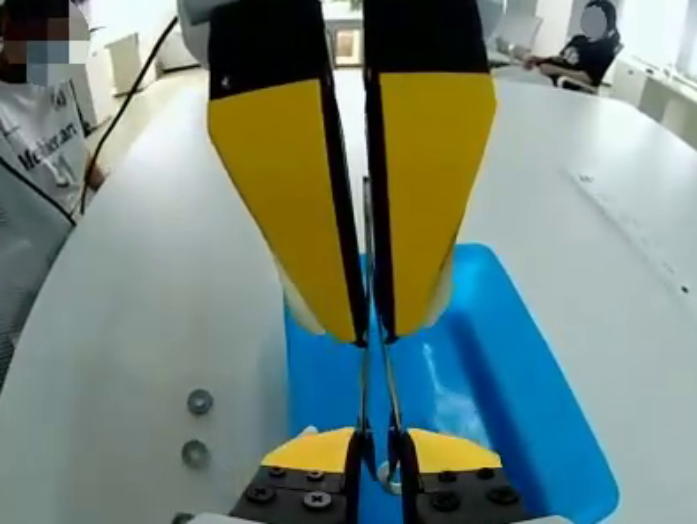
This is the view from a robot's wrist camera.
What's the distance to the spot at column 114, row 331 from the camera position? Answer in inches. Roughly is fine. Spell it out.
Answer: Nine inches
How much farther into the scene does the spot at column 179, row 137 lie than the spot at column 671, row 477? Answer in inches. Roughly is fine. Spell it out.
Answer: Thirteen inches
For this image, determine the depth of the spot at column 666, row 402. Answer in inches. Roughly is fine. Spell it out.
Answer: Seven inches
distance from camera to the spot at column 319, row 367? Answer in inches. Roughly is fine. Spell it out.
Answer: Eight inches
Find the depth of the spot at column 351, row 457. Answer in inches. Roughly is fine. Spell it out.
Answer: Three inches
